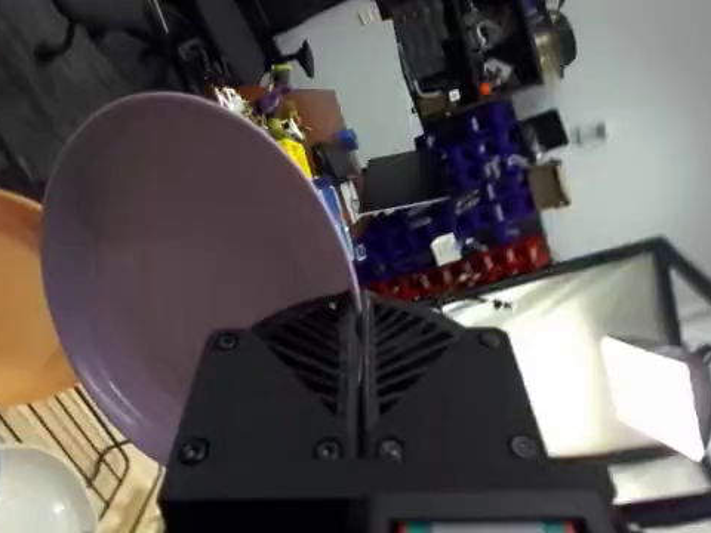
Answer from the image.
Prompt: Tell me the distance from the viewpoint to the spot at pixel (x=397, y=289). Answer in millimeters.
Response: 4730 mm.

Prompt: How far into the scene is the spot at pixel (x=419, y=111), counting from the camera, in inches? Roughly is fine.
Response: 158 in.

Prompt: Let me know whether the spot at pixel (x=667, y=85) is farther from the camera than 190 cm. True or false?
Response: True.

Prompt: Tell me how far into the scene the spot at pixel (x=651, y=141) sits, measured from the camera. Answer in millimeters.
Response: 4160 mm.

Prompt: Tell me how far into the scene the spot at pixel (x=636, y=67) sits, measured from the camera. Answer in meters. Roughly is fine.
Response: 3.99 m.

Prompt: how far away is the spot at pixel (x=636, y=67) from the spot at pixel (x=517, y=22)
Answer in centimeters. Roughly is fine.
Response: 98 cm.

